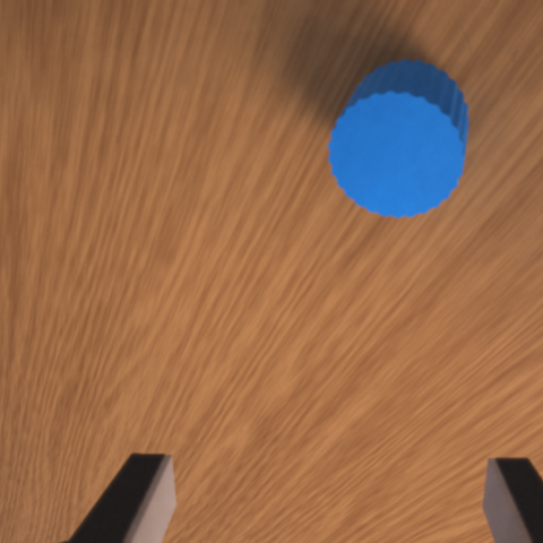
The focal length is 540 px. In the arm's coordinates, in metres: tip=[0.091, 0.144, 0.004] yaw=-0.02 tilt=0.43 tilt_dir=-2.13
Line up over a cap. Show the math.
Cap: pixel (401, 139)
Going straight down, the gripper lands at: (398, 224)
Error right in the picture ≈ 0.000 m
Error up in the picture ≈ 0.041 m
Picture right, in the arm's axes = (cos(yaw), sin(yaw)) = (cos(-0.02), sin(-0.02)) = (1.000, -0.020)
Picture up, in the arm's axes = (-sin(yaw), cos(yaw)) = (0.020, 1.000)
Move = error right × picture right + error up × picture up = 0.000 × (1.000, -0.020) + 0.041 × (0.020, 1.000) = (0.001, 0.041) m
New position = tip + move = (0.091, 0.144) + (0.001, 0.041) = (0.092, 0.185) m
Distance to move = √(0.001² + 0.041²) = 0.041 m
Lined up before the move (within 0.02 m)? 0.041 ≥ 0.02, so no
